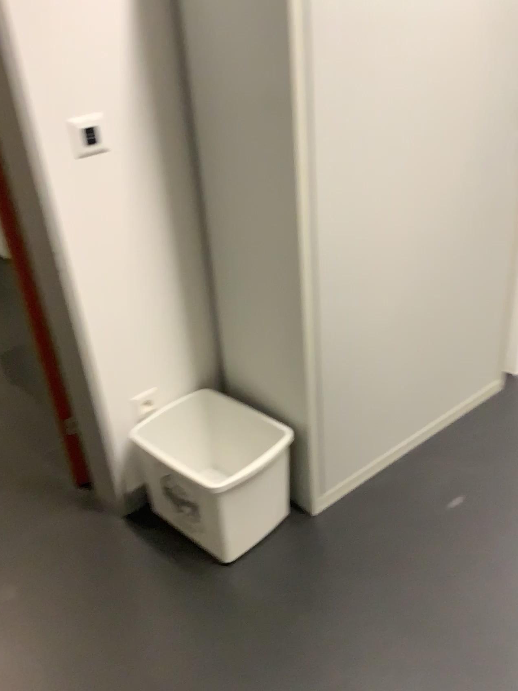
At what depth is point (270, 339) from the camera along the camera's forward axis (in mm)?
1759

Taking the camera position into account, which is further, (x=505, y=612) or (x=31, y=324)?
(x=31, y=324)

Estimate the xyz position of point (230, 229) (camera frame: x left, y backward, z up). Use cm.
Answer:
(8, -171, 31)

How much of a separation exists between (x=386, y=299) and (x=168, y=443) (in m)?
0.83

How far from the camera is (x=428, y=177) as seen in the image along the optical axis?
6.03 feet

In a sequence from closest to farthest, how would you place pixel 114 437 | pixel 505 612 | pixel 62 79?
pixel 62 79
pixel 505 612
pixel 114 437

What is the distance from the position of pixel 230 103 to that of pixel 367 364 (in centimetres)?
87

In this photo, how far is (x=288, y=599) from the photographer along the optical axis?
173 centimetres

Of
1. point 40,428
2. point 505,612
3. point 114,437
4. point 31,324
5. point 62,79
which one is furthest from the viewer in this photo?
point 40,428

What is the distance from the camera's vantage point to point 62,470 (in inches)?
88.6

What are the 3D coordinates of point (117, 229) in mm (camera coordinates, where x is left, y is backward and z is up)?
(384, -1745, 314)

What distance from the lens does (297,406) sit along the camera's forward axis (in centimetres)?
179

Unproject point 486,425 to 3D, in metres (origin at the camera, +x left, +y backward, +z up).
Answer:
(-0.82, -2.33, -0.29)

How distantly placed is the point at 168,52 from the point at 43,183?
477 millimetres

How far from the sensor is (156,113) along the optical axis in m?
1.72

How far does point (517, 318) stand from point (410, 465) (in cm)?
74

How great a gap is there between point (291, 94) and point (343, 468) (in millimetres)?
1165

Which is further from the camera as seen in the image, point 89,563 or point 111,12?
point 89,563

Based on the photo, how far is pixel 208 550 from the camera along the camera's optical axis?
184cm

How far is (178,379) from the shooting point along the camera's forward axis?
2.08 meters

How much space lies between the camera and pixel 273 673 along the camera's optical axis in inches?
61.0

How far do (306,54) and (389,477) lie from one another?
1.33 m

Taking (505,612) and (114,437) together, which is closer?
(505,612)
